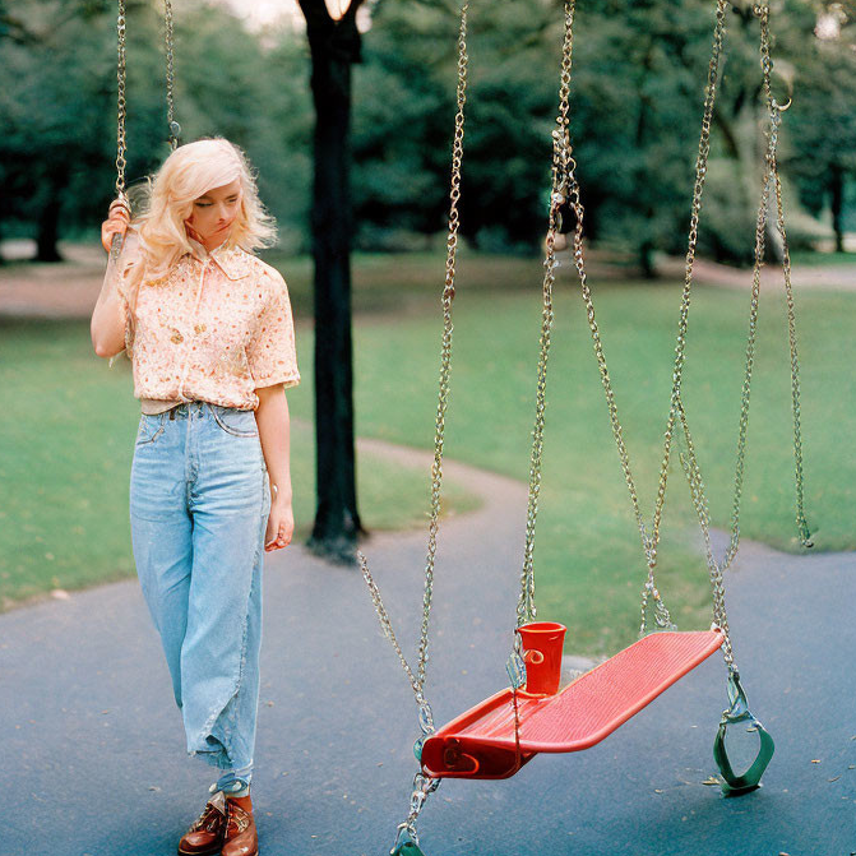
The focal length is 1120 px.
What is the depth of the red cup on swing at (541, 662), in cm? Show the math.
Edge pixels: (541, 621), (541, 695)
Physical span ≈ 18.3 cm
Span in the image = 695 - 621 = 74 px
Depth = focal length · physical span / span in the image = 1120 · 18.3 / 74 = 277.0 cm
